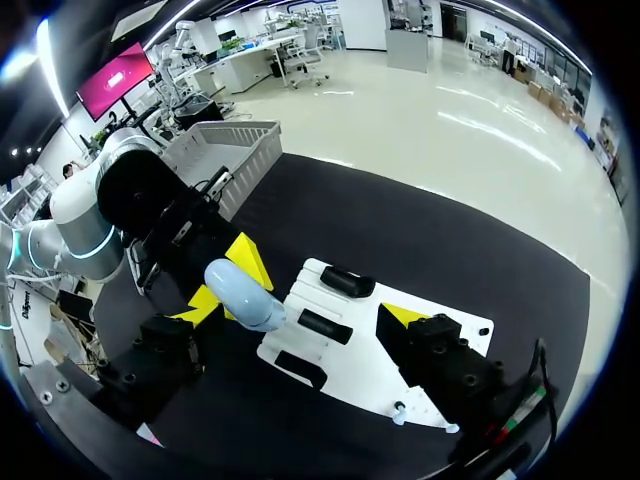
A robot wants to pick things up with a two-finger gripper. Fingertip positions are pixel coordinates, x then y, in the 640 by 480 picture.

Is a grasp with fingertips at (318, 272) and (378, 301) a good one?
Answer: Yes

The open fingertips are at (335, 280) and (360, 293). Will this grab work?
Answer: No

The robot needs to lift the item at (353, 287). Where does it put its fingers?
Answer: [[339, 302], [354, 271]]

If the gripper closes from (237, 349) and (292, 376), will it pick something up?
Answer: No

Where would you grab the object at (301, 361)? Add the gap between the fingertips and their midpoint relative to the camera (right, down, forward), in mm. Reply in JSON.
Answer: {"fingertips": [[296, 381], [312, 353]], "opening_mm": 43, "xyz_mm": [-5, 161, 217]}

